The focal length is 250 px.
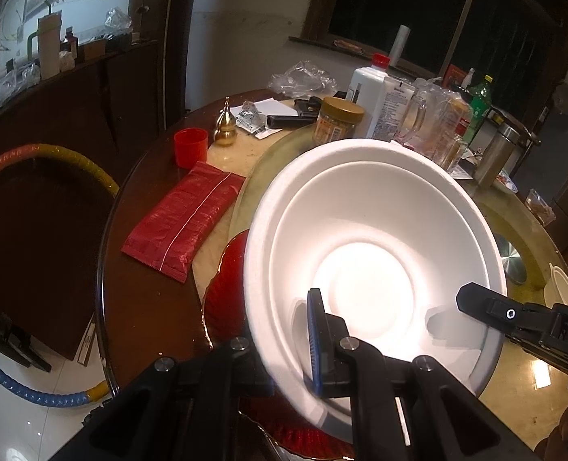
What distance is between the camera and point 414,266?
14.7 cm

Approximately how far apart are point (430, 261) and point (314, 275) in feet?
0.266

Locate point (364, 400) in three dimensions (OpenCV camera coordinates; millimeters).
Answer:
(21, 45, 52)

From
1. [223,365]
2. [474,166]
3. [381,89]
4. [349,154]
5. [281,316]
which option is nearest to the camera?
[223,365]

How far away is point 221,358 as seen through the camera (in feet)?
0.234

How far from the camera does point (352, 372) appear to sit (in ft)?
0.217

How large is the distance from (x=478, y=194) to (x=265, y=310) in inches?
24.38

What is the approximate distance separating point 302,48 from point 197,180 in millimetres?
1395

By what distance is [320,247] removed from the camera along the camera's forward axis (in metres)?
0.135

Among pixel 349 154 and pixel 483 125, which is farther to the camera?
pixel 483 125

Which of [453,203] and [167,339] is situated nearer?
[453,203]

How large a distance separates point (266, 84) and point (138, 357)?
164.6cm

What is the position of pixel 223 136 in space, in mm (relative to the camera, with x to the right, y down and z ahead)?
(-101, -157, 390)

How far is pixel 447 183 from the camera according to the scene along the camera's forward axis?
12.5cm

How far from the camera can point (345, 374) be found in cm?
6.7

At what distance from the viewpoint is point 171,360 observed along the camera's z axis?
0.069m

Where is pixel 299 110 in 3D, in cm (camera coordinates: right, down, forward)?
(3.5, -27.7, 53.1)

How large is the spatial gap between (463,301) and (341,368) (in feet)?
0.312

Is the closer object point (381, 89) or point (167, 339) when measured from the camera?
point (167, 339)

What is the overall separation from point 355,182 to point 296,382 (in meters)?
0.105

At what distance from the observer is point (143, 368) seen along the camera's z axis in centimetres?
16.4

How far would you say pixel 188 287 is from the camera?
0.226 m

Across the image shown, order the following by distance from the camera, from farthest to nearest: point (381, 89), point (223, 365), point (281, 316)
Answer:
point (381, 89)
point (281, 316)
point (223, 365)
